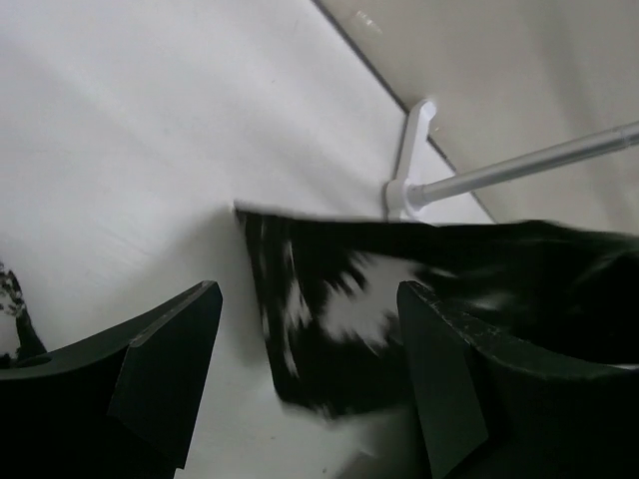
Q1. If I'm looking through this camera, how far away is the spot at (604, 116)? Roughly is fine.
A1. 22 in

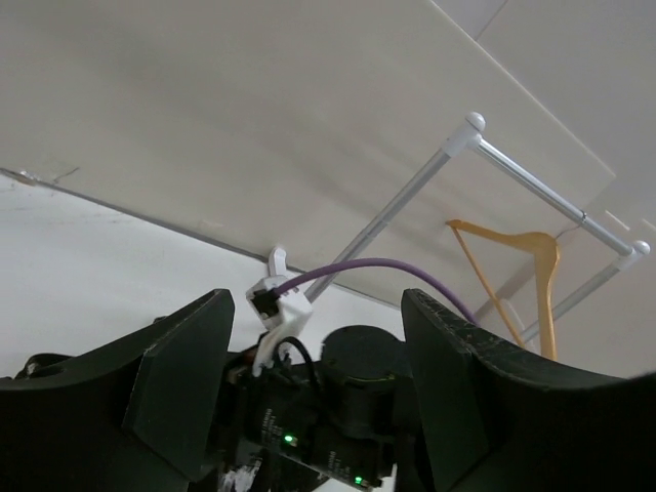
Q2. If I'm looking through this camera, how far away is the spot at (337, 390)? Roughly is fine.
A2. 10 in

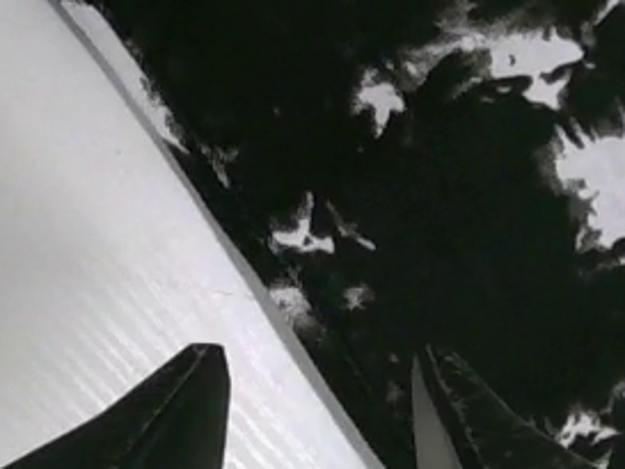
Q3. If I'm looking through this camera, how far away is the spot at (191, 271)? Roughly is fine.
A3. 9 in

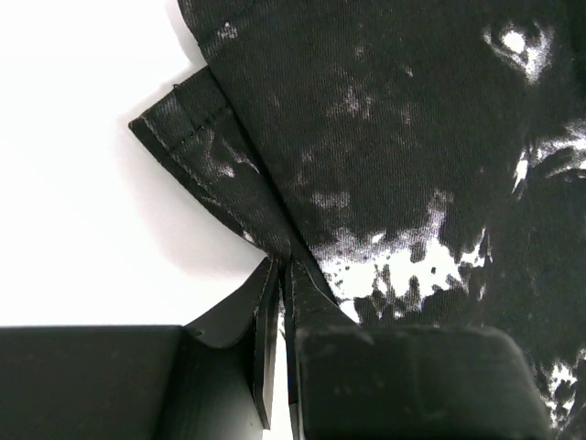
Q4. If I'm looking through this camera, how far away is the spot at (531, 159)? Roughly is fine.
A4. 6 in

